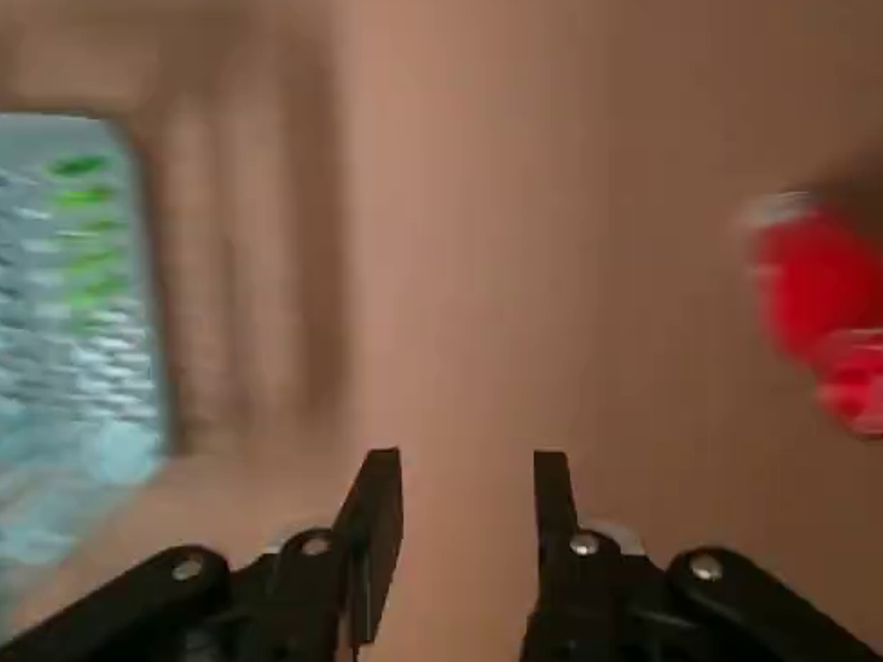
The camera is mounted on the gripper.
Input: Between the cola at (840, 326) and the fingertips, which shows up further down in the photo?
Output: The fingertips.
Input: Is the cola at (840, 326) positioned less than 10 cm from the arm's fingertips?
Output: No.
